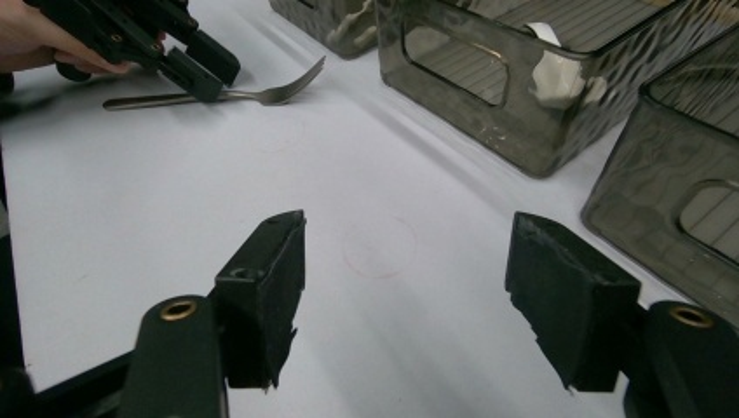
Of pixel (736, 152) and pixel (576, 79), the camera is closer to pixel (736, 152).
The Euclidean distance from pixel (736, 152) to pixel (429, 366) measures 13.0 cm.
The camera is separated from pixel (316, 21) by 32.4 cm.
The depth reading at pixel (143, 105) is 30.6 cm.
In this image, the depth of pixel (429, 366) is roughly 15.8 cm.
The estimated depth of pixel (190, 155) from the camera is 26.3 cm.
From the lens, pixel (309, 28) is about 34.5 cm away.
